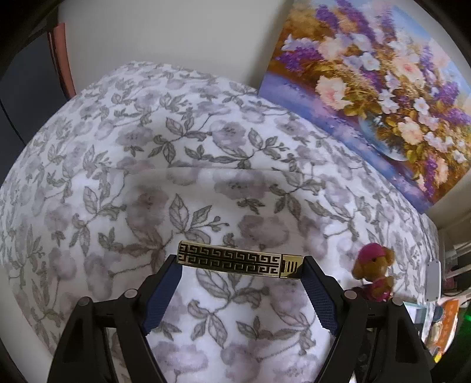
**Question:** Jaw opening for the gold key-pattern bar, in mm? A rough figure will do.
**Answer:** 14

